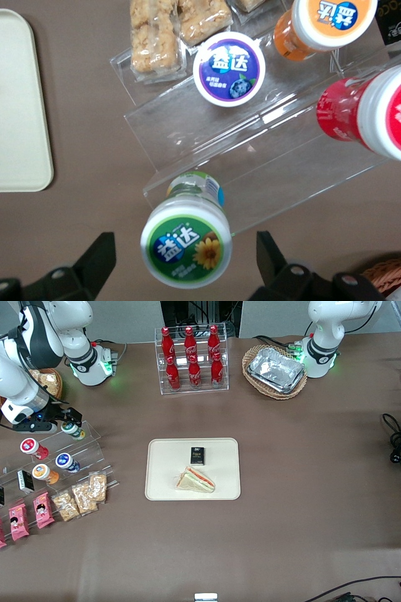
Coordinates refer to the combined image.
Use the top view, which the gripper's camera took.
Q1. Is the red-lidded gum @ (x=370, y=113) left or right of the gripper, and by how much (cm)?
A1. 9.9 cm right

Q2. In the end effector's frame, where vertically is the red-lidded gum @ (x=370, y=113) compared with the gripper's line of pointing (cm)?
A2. 7.6 cm up

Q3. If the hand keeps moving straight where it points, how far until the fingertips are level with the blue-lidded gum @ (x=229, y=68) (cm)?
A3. Roughly 3.9 cm

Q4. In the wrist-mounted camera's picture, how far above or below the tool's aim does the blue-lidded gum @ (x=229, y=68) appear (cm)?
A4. 11.1 cm up

